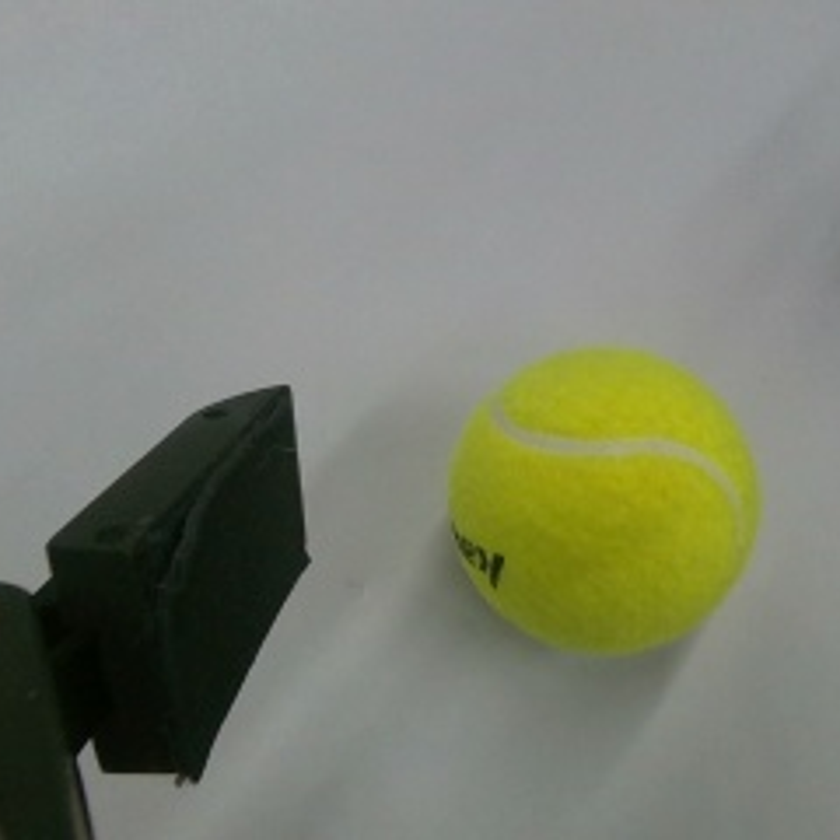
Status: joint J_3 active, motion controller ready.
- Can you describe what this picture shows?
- A bright yellow-green tennis ball rests on a plain pale surface, with a dark gripper finger at the lower left.
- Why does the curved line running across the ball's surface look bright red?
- The curved line on the ball isn't red; it's whitish.
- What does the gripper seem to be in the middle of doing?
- Probably reaching for a tennis ball
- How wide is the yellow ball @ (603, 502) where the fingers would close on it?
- Approx. 0.062 m
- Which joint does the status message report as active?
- J_3
